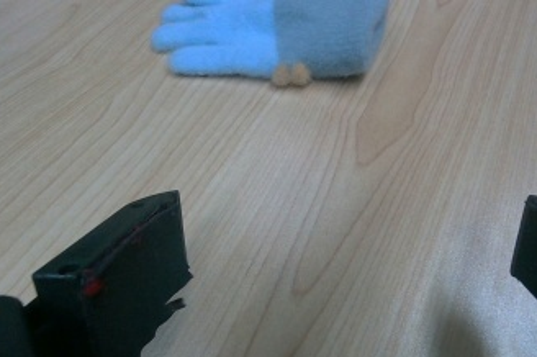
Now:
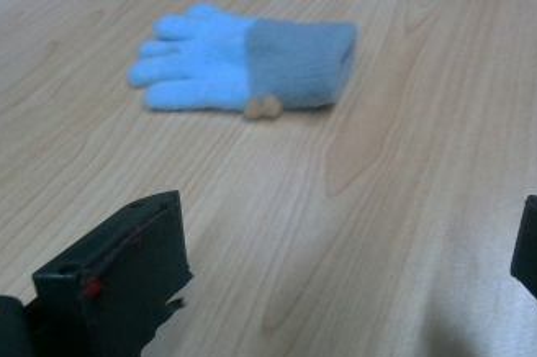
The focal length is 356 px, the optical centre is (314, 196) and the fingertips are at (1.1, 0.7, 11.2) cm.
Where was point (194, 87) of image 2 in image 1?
[220, 53]
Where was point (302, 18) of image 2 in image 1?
out of view
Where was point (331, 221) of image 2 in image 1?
[361, 190]
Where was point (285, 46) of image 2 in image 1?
[316, 13]
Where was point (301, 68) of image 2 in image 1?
[333, 36]
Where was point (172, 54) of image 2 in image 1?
[198, 19]
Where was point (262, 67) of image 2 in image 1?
[292, 35]
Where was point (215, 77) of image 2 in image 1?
[242, 44]
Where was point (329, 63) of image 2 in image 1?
[363, 30]
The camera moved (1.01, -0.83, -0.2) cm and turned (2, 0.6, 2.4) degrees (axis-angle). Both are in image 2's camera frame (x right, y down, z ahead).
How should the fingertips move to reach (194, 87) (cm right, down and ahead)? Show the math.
Same point in image 1: (220, 53)
Lens distortion: small
Without the rotation = (220, 53) rotated by (-2, -0.6, -2.4) degrees = (212, 71)
Disparity in x = 212 - 194 = 18 px
Pixels from centre = 212 - 314 = -102 px
Depth = (focal length * move right - pixels from centre * move ahead) / disparity = (356 * 1.01 - (-102) * (-0.2)) / 18 = (359.56 - 20.4) / 18 = 339.16 / 18 = 18.8 cm
Right of the camera = (x - centre x) * depth / focal length = (194 - 314) * 18.8 / 356 = -6.3 cm
Down from the camera = (y - centre y) * depth / focal length = (87 - 196) * 18.8 / 356 = -5.8 cm
From the fingertips = (right, down, depth) - fingertips = (-6.3, -5.8, 18.8) - (1.1, 0.7, 11.2) = (-7.4, -6.5, 7.6) cm
Between the fingers? no
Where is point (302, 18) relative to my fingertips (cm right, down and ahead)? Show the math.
Same point in image 1: out of view, so can't triangulate
Depth by eye ~ 23.1 cm
Right of the camera = (x - centre x) * depth / focal length = (302 - 314) * 23.1 / 356 = -0.8 cm
Down from the camera = (y - centre y) * depth / focal length = (18 - 196) * 23.1 / 356 = -11.6 cm
From the fingertips = (right, down, depth) - fingertips = (-0.8, -11.6, 23.1) - (1.1, 0.7, 11.2) = (-1.9, -12.3, 11.9) cm
Between the fingers? no
